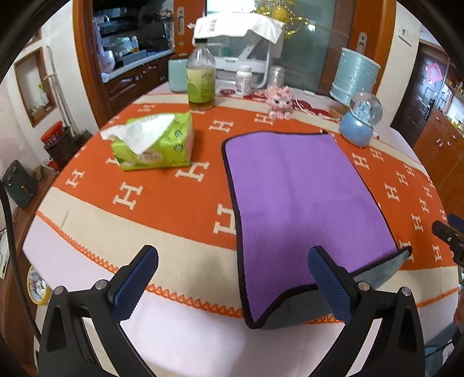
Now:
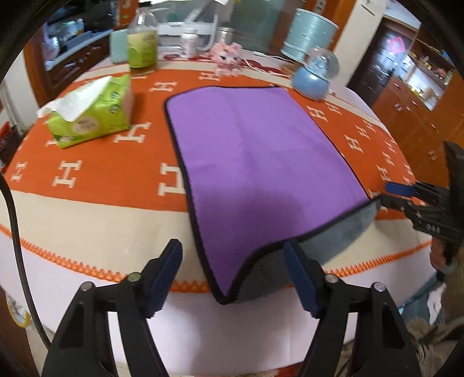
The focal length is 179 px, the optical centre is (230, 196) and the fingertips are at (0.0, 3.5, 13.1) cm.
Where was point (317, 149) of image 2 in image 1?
[356, 200]
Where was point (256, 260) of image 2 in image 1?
[286, 298]
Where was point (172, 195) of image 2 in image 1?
[225, 234]
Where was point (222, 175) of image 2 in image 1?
[270, 222]
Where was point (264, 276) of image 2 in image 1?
[289, 312]
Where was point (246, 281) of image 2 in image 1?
[274, 313]
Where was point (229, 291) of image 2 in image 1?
[259, 319]
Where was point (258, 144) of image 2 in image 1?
[304, 194]
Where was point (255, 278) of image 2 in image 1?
[281, 312]
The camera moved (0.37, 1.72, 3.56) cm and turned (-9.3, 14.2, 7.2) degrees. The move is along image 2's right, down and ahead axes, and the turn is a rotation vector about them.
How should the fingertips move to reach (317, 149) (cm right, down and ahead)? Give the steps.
In image 1: (356, 200)
Lens distortion: too large to triangulate
Estimated depth ≈ 27.2 cm
Right of the camera ≈ 14.8 cm
Down from the camera ≈ -8.1 cm
Offset = (right, down, depth) − fingertips = (14.8, -8.1, 27.2) − (0.0, 3.5, 13.1) = (14.8, -11.6, 14.1) cm
Between the fingers? no
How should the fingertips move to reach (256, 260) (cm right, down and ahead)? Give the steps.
In image 1: (286, 298)
Lens distortion: too large to triangulate
Estimated depth ≈ 13.8 cm
Right of the camera ≈ 2.1 cm
Down from the camera ≈ 5.2 cm
Offset = (right, down, depth) − fingertips = (2.1, 5.2, 13.8) − (0.0, 3.5, 13.1) = (2.1, 1.7, 0.7) cm
Between the fingers? no
